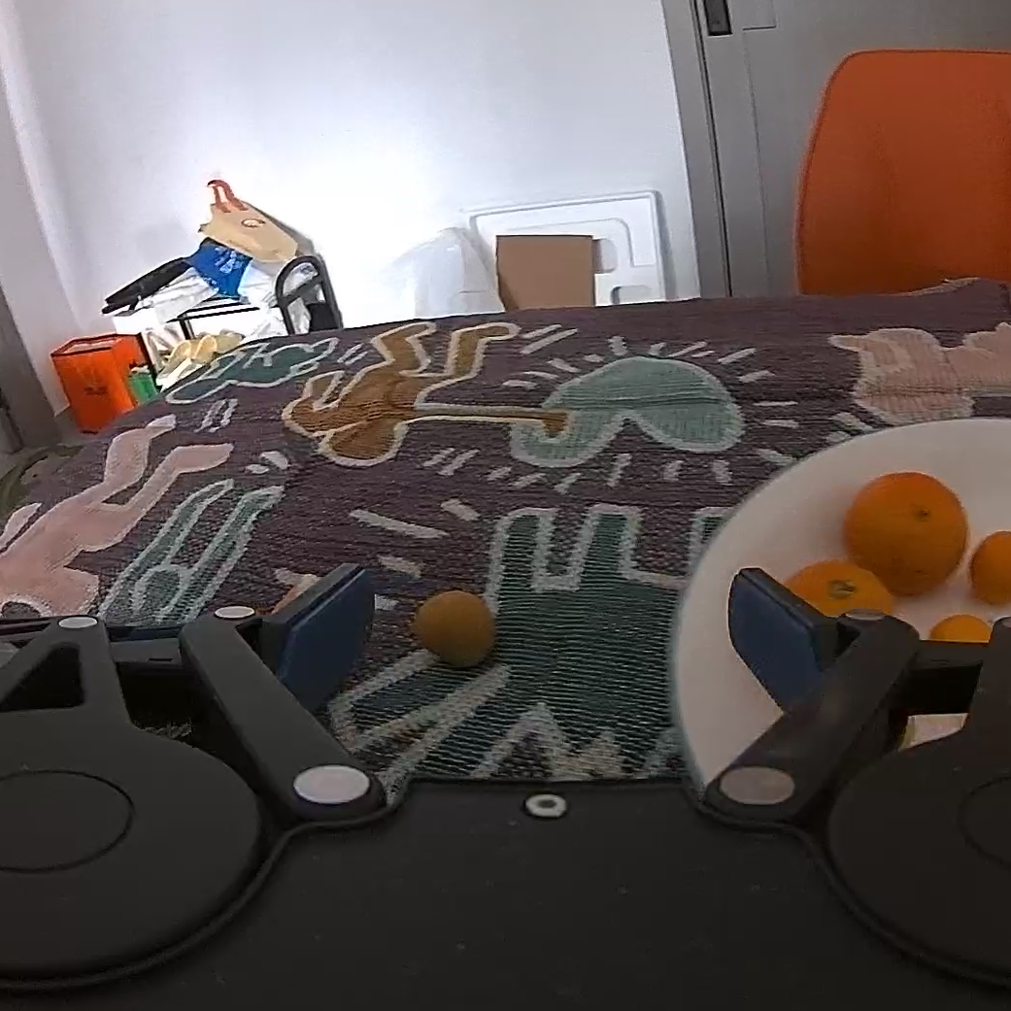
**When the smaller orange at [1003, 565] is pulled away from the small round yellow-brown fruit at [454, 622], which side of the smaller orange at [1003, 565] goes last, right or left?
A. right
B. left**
B

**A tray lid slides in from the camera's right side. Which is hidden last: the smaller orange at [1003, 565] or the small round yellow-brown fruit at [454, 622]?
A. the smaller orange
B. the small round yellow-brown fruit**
B

